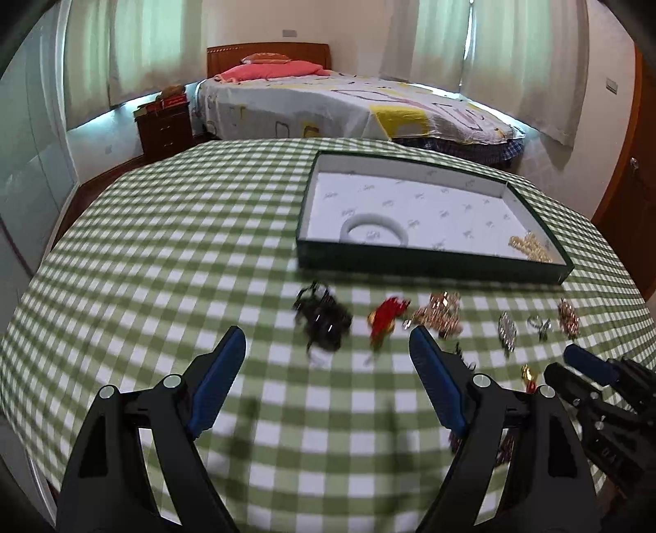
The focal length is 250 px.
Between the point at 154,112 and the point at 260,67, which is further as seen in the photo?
the point at 260,67

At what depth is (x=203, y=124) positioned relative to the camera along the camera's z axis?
182.7 cm

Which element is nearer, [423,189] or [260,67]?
[423,189]

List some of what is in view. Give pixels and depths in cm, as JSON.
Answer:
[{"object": "bench", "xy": [164, 254], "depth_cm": 22.8}]

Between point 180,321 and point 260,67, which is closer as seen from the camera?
point 180,321

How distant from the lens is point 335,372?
15.9cm

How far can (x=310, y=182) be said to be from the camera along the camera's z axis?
0.279m

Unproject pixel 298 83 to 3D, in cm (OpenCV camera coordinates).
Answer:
(-15.6, -95.1, 107.8)

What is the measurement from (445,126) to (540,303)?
0.704 m

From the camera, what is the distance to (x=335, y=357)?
167 millimetres

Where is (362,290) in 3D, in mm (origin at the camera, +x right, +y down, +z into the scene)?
(29, 22, 211)

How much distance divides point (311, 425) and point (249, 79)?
213.0 centimetres

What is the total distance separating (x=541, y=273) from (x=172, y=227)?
432 millimetres

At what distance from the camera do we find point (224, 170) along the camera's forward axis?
14.65 inches

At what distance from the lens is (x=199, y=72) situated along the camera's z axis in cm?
149.9

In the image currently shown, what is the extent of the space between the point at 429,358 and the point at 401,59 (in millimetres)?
2316

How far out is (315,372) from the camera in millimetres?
158

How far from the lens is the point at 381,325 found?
0.174m
